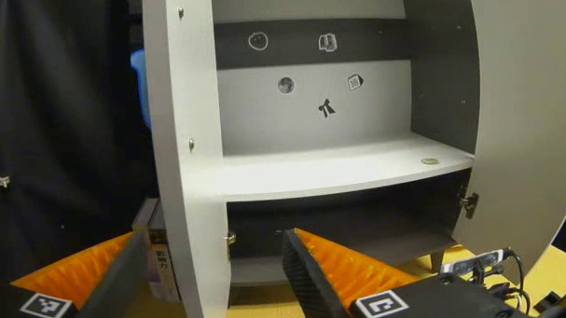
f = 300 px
**Question:** how far is the grey-white shoe cabinet near (325, 167) from pixel (42, 189) in real life
(Unit: centimeters) Just the number.
**Answer:** 88.2

**Question:** Along the viewing direction, how far away is the grey-white shoe cabinet near (325, 167)? (Unit: centimeters) Just the number.
**Answer:** 57.3

**Question:** What is the depth value of pixel (456, 160)? (Unit: centimeters) Just the number.
**Answer:** 52.9

